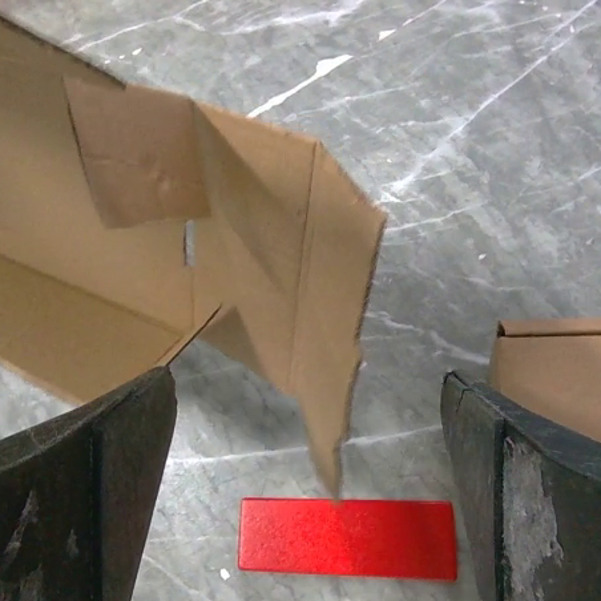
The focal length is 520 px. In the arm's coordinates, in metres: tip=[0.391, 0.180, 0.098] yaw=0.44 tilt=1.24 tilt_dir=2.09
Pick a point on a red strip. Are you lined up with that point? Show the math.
Red strip: pixel (392, 539)
Where the gripper would land if it went straight down: (366, 421)
Error right in the picture ≈ 0.012 m
Error up in the picture ≈ -0.048 m
Picture right, in the arm's axes = (cos(yaw), sin(yaw)) = (cos(0.44), sin(0.44)) = (0.905, 0.426)
Picture up, in the arm's axes = (-sin(yaw), cos(yaw)) = (-0.426, 0.905)
Move = error right · picture right + error up · picture up = 0.012 · (0.905, 0.426) + (-0.048) · (-0.426, 0.905) = (0.031, -0.038) m
Target = tip + move = (0.391, 0.180) + (0.031, -0.038) = (0.422, 0.142) m
Distance to move = √(0.031² + (-0.038)²) = 0.049 m
Lined up (within 0.02 m)? 0.049 ≥ 0.02, so no
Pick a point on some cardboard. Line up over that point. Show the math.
Cardboard: pixel (41, 226)
Where the gripper would land if it went straight down: (366, 421)
Error right in the picture ≈ -0.125 m
Error up in the picture ≈ 0.073 m
Picture right, in the arm's axes = (cos(yaw), sin(yaw)) = (cos(0.44), sin(0.44)) = (0.905, 0.426)
Picture up, in the arm's axes = (-sin(yaw), cos(yaw)) = (-0.426, 0.905)
Move = error right · picture right + error up · picture up = -0.125 · (0.905, 0.426) + 0.073 · (-0.426, 0.905) = (-0.144, 0.013) m
Target = tip + move = (0.391, 0.180) + (-0.144, 0.013) = (0.247, 0.193) m
Distance to move = √((-0.144)² + 0.013²) = 0.145 m
Lined up already (within 0.02 m)? 0.145 ≥ 0.02, so no
